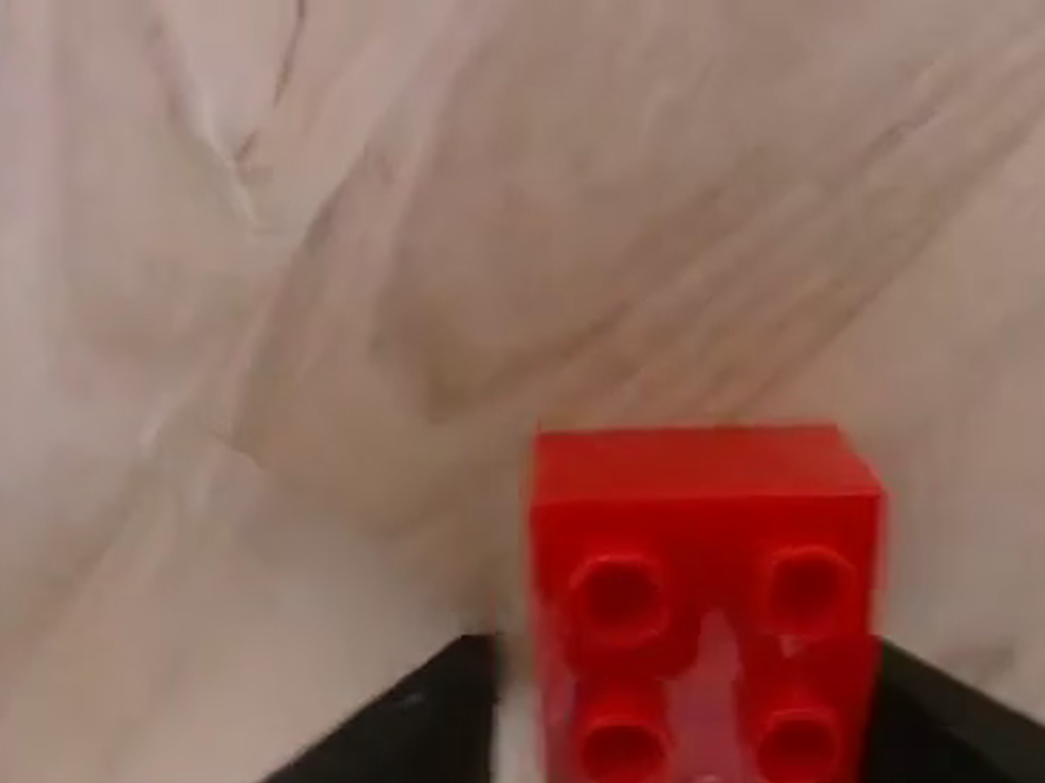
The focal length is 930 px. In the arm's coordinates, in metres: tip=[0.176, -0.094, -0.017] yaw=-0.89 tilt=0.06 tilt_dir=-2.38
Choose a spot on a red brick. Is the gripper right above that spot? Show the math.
Red brick: at (704, 707)
Where the gripper would land: (656, 679)
Gap right in the picture ≈ 0.002 m
Gap up in the picture ≈ 0.012 m (as if seen from straight overhead; perspective puts the point's pixel below the landing spot)
Picture right, in the arm's axes = (cos(yaw), sin(yaw)) = (cos(-0.89), sin(-0.89)) = (0.629, -0.777)
Picture up, in the arm's axes = (-sin(yaw), cos(yaw)) = (0.777, 0.629)
Move = gap right × picture right + gap up × picture up = 0.002 × (0.629, -0.777) + 0.012 × (0.777, 0.629) = (0.011, 0.006) m
Target = tip + move = (0.176, -0.094) + (0.011, 0.006) = (0.187, -0.088) m
Length of the move = √(0.011² + 0.006²) = 0.013 m
Lined up (within 0.02 m)? 0.013 < 0.02, so yes
